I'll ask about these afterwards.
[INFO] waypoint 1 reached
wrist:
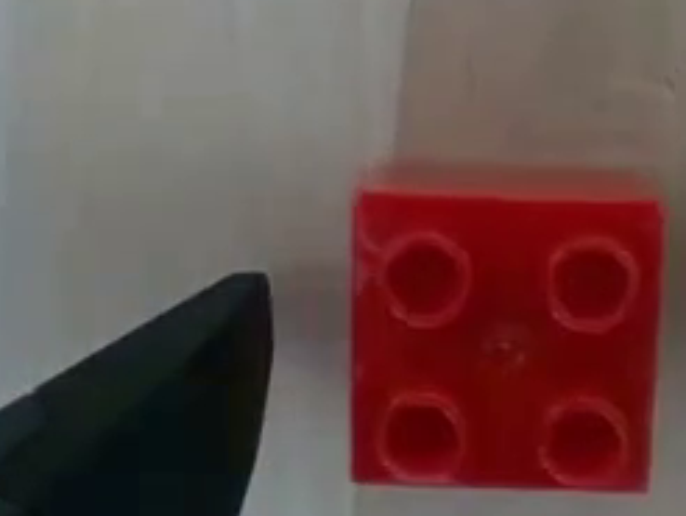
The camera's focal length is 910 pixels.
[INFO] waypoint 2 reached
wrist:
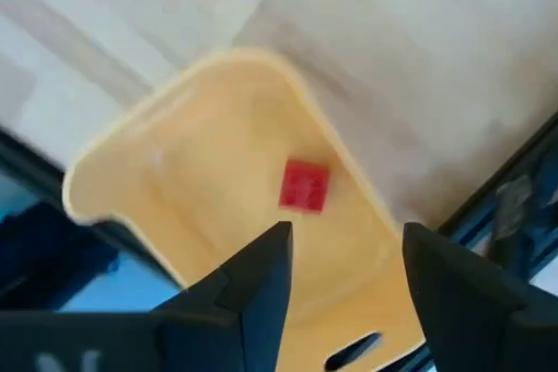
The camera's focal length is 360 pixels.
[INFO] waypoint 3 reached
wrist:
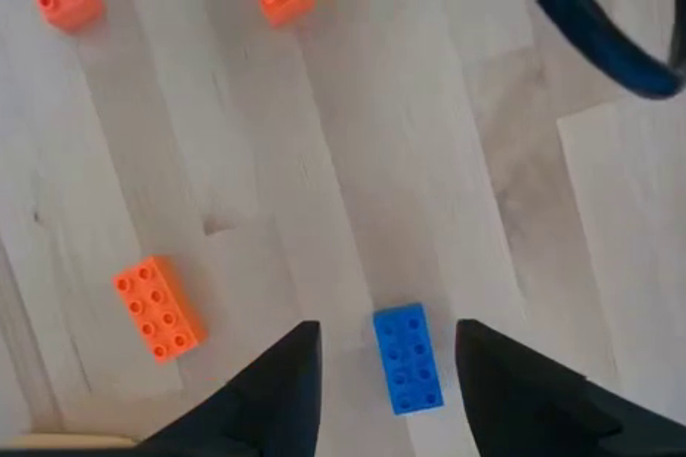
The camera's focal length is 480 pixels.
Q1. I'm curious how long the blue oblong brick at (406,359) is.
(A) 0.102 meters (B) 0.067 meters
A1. B

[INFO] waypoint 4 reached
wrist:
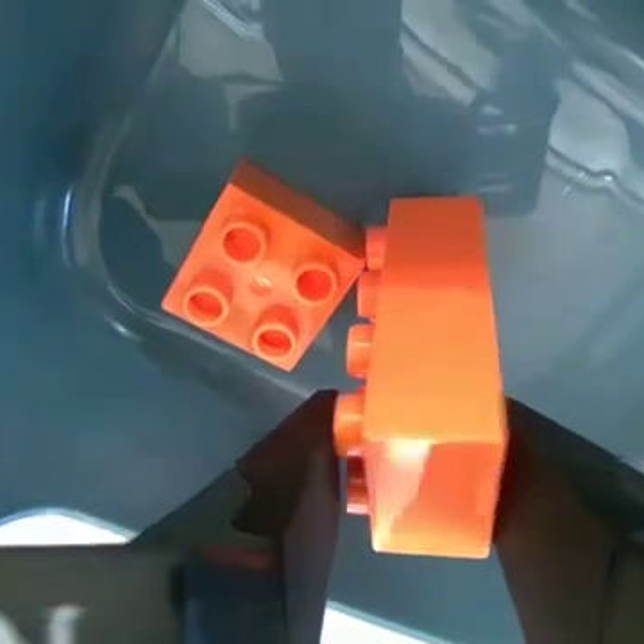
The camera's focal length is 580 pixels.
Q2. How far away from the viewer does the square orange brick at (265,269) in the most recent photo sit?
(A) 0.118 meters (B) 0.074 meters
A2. A

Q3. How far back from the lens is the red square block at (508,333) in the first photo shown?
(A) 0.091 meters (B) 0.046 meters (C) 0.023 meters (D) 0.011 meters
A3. A

